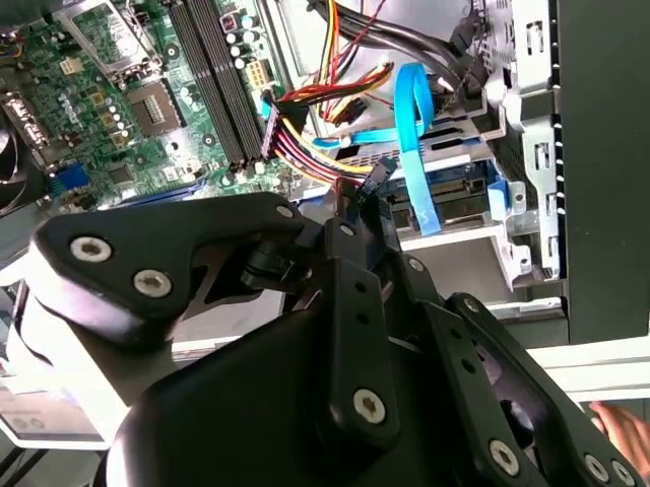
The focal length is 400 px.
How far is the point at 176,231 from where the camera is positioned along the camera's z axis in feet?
0.280

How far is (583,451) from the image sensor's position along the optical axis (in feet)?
0.266

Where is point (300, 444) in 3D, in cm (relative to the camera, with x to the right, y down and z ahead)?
(-0.4, 3.1, 6.2)

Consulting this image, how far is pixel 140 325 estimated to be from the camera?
6.6 cm

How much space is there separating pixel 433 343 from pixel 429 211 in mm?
88

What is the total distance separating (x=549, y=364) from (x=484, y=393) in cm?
43.1

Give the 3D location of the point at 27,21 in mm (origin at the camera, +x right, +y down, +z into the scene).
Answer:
(-247, -184, 333)

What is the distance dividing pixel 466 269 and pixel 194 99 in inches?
10.41

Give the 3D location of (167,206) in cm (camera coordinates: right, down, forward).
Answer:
(-3.5, -0.8, 9.0)

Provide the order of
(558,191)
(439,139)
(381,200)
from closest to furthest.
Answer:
(381,200) → (558,191) → (439,139)

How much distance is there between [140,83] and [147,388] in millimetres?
352

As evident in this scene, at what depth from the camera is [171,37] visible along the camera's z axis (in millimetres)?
325

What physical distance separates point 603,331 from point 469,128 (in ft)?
0.449

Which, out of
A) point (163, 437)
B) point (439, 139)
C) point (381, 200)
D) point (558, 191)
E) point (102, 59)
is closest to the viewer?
point (163, 437)

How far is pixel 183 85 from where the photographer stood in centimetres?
34.4

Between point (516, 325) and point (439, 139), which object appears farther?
point (439, 139)

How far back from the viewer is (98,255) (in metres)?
0.070

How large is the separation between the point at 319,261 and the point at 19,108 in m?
0.413

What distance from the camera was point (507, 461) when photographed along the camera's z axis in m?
0.067

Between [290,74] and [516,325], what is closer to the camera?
[516,325]

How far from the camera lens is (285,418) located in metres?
0.065

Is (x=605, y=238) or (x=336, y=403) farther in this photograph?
(x=605, y=238)

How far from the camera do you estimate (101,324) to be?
0.218 ft
